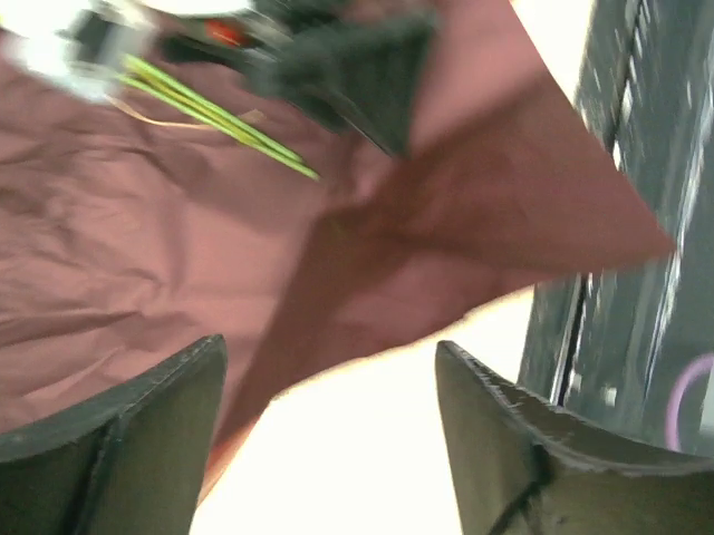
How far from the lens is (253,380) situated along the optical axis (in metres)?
0.331

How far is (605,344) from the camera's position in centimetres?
36.3

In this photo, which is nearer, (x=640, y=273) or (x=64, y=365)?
(x=64, y=365)

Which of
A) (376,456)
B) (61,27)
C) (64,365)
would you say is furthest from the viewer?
(376,456)

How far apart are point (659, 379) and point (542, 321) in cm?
10.3

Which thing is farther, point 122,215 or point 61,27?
point 122,215

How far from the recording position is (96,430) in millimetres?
76

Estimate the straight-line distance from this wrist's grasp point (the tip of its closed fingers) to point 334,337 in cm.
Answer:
19.0

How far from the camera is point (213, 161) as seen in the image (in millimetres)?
326

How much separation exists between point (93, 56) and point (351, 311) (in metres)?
0.222

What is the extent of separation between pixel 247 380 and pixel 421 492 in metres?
0.154

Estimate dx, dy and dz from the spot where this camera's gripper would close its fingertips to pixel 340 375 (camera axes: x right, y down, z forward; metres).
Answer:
(-0.003, 0.052, 0.197)

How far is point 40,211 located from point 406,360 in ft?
0.879

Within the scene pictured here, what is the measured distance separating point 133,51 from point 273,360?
21.7cm

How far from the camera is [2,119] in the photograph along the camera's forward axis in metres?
0.311

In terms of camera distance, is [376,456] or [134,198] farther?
[376,456]

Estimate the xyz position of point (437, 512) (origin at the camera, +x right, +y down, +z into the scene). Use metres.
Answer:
(0.060, 0.183, 0.358)

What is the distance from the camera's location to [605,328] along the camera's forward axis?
0.363m

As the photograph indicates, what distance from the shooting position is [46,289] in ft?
1.016

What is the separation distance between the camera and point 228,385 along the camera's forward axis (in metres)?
0.329

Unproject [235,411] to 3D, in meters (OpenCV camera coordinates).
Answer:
(-0.083, 0.099, 0.329)

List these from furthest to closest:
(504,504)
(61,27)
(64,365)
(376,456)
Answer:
(376,456) > (64,365) > (61,27) > (504,504)

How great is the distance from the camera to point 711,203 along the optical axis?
0.366 m

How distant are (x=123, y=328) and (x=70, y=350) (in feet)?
0.116

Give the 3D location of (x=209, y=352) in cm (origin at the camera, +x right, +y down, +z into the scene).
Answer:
(-3.9, 2.3, 12.7)

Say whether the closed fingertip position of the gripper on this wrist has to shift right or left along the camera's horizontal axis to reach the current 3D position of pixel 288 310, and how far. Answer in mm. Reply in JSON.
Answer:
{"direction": "left", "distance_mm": 39}

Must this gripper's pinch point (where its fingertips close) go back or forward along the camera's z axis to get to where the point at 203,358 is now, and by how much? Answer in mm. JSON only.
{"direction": "back", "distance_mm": 25}
